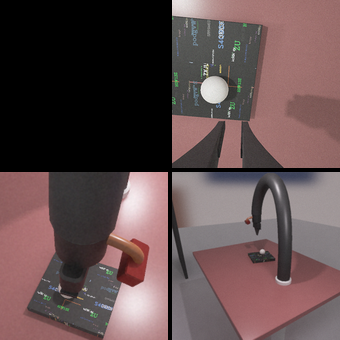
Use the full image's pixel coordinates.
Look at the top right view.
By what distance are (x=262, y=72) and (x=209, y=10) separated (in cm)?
13.2

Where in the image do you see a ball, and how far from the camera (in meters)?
[214,89], 0.211 meters

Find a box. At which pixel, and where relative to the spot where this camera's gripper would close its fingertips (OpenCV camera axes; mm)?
(204, 59), offset (-66, -68, 128)

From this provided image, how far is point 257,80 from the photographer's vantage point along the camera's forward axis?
0.276 m

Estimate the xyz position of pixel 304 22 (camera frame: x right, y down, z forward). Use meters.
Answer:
(0.075, -0.096, 0.246)

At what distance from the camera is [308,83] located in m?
0.287

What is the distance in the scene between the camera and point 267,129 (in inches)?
12.59

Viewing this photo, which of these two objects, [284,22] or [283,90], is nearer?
[284,22]

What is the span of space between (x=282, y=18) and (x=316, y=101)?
0.165 m

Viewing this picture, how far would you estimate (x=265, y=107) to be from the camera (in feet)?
0.982

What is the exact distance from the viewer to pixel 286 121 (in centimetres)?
31.5

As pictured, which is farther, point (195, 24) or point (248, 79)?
point (248, 79)

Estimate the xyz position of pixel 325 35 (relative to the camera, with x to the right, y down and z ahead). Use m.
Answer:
(0.111, -0.078, 0.256)

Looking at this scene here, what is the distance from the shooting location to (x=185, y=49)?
22.6 cm

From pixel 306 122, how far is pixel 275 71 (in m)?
0.129

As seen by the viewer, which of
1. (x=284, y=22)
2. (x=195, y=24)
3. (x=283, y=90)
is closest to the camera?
(x=195, y=24)

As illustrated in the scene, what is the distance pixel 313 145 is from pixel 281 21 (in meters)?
0.266

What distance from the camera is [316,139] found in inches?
13.31

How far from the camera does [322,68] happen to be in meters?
0.278
